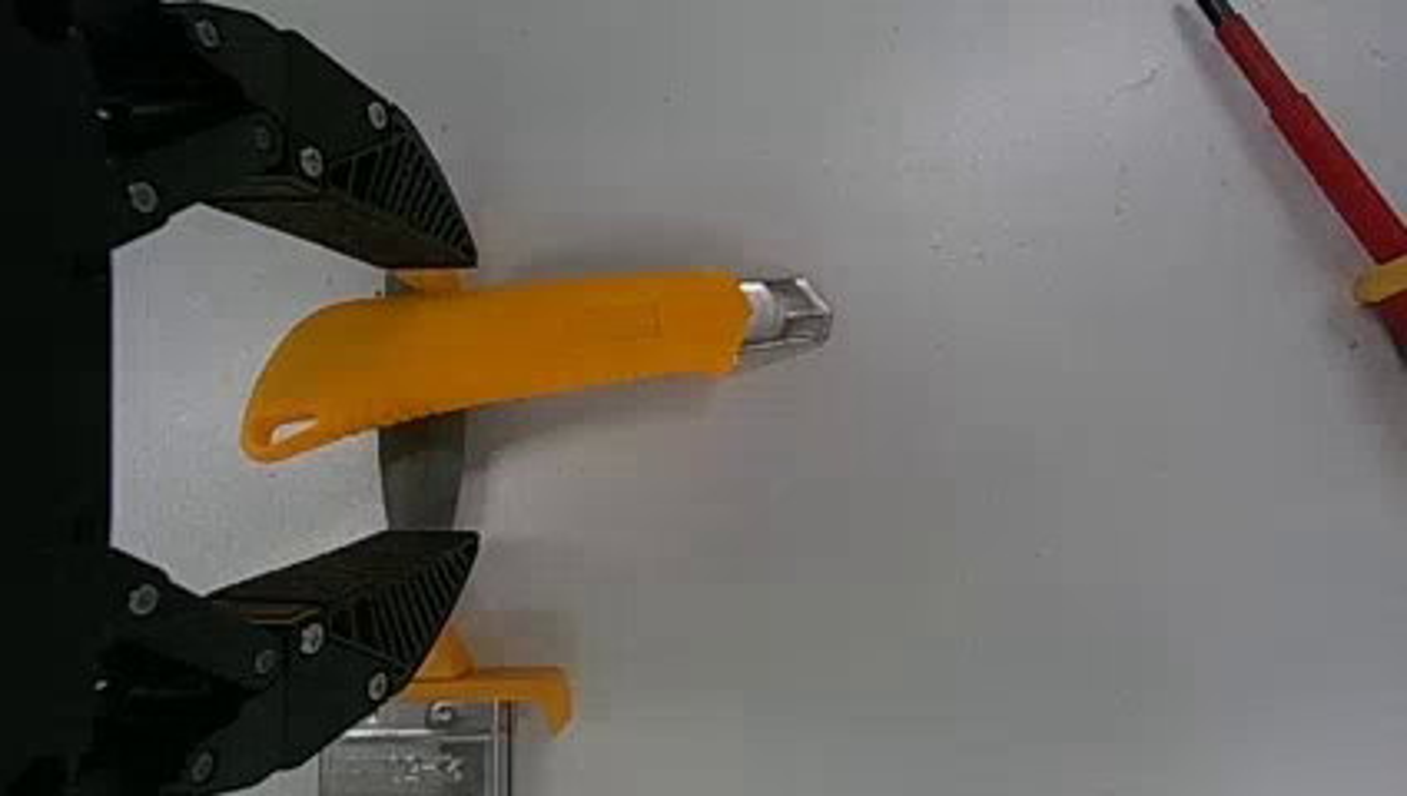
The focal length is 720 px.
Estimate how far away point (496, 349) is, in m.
0.178
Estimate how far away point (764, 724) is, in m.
0.201
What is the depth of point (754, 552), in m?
0.207
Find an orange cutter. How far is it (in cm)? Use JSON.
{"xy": [549, 339], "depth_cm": 18.1}
